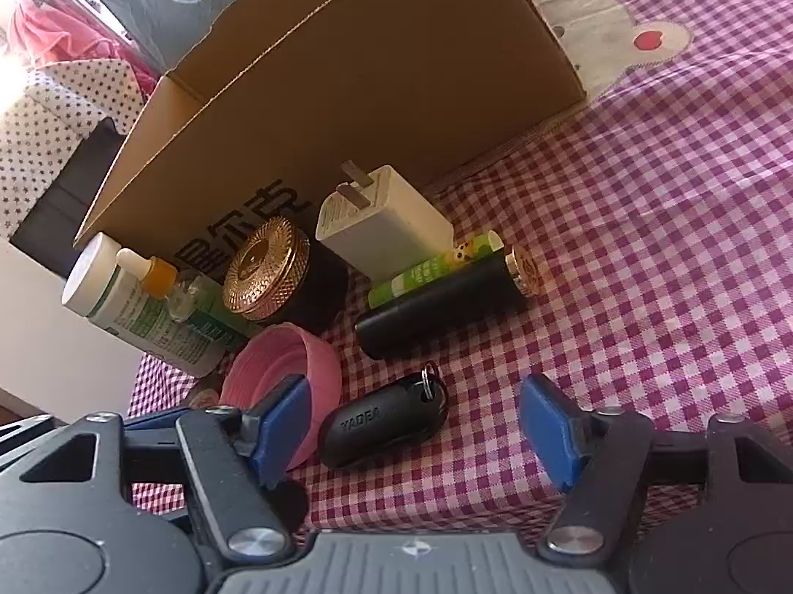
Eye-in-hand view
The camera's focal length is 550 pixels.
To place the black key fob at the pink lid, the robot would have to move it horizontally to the left in the image.
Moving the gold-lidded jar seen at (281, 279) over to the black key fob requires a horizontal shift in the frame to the right.
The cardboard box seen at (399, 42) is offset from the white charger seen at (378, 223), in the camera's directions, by 0.008 metres to the right, 0.075 metres up and 0.005 metres back.
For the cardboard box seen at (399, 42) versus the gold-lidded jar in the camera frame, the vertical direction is up.
